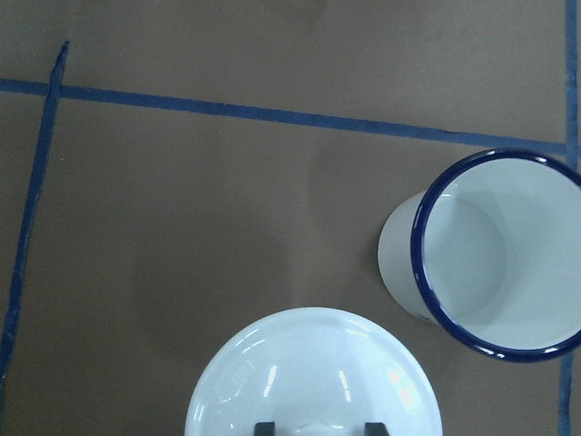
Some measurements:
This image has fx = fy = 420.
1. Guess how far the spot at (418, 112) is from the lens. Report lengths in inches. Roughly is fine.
~13 in
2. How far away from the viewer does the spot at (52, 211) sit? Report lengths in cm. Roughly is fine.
~30 cm
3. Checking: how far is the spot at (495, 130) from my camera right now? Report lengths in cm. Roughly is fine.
~32 cm
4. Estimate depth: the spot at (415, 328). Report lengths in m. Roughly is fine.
~0.30 m
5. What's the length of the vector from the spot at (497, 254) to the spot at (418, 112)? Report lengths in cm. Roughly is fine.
~12 cm
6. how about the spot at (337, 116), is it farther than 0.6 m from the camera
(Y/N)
N
